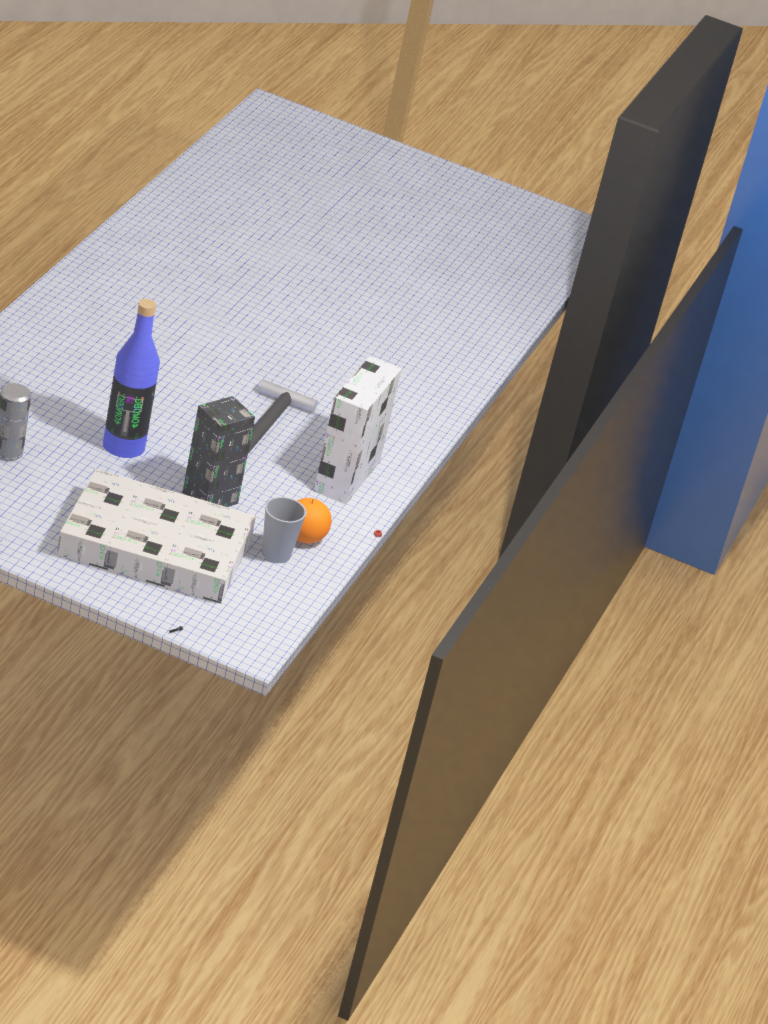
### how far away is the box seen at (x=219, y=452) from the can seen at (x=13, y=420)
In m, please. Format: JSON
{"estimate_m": 0.36}

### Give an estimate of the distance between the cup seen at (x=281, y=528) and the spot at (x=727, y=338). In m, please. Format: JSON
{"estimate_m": 1.41}

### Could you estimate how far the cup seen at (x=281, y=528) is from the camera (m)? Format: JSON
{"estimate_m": 4.68}

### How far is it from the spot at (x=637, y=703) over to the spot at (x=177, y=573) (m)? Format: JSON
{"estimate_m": 1.36}

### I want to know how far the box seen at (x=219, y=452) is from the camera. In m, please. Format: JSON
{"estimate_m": 4.74}

